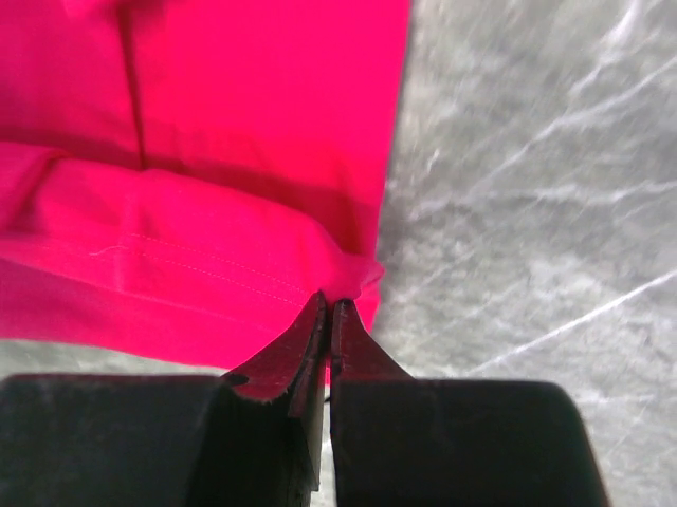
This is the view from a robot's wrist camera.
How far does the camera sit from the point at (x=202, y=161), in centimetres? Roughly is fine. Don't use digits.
Nineteen centimetres
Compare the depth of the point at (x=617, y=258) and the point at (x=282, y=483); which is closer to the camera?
The point at (x=282, y=483)
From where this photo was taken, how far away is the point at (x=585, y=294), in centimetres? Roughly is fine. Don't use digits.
Twenty-two centimetres
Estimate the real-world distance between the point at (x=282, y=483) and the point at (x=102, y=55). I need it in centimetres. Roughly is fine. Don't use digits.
Nineteen centimetres
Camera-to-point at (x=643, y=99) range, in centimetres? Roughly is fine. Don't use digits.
Seventeen centimetres
